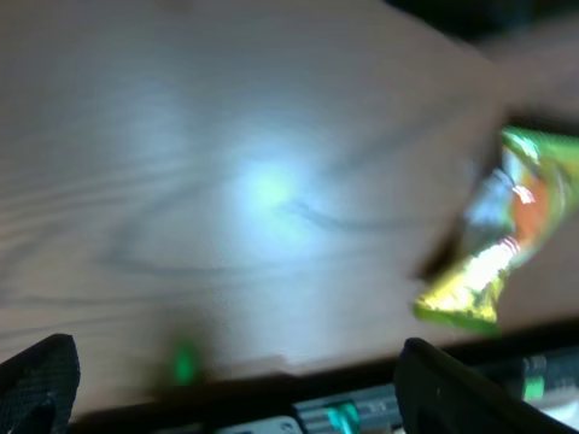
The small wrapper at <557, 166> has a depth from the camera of 19.9 cm.
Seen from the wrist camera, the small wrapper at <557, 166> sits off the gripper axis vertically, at 0.8 cm up.
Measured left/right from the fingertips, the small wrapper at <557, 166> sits 16.7 cm right.
